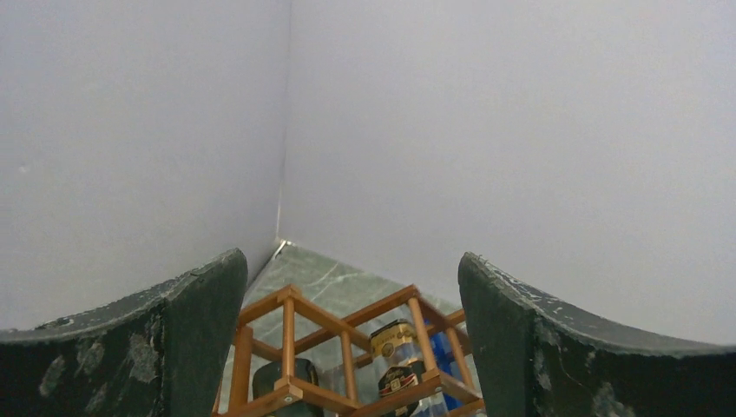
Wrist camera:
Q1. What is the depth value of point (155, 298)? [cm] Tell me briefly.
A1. Approximately 8.9 cm.

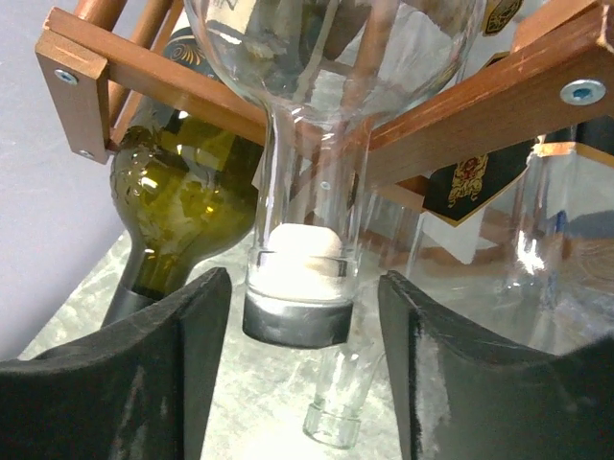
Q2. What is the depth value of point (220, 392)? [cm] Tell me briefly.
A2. Approximately 32.9 cm.

